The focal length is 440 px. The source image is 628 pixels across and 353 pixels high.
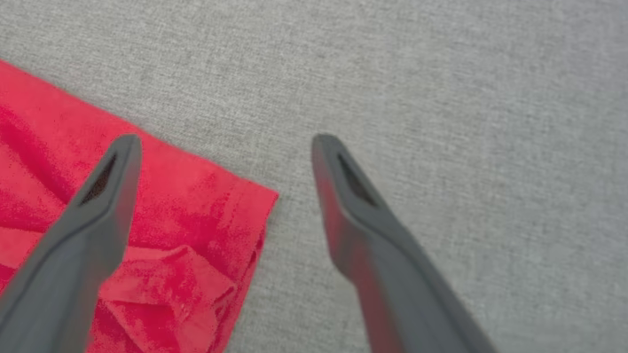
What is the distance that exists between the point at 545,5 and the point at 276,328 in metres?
0.196

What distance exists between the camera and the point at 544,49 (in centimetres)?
21.9

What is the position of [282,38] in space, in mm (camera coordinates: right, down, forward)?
(-14, -65, 200)

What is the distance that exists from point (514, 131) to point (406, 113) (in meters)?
0.047

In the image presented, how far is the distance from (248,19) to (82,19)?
8.3 cm

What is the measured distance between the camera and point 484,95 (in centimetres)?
20.9

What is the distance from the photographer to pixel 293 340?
0.180 metres

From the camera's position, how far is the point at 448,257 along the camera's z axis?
7.59 inches

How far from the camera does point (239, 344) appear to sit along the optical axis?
0.584 ft

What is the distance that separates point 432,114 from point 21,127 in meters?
0.184

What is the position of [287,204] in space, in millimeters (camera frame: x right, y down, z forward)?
(-11, 11, 187)

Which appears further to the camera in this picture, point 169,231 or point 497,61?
point 497,61

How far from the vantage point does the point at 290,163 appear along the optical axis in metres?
0.190

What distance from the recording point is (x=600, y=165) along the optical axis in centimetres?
21.1

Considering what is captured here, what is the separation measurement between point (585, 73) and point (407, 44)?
81 millimetres

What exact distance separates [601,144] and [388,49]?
99mm

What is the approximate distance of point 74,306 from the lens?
6.4 centimetres

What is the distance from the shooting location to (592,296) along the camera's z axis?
199 millimetres

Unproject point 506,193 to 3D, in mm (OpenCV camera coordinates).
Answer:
(78, 6, 201)
